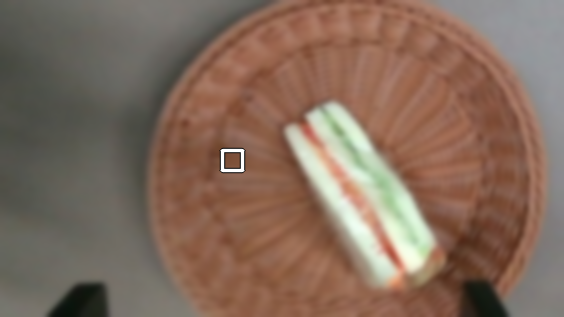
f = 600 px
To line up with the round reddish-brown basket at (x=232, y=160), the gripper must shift left.
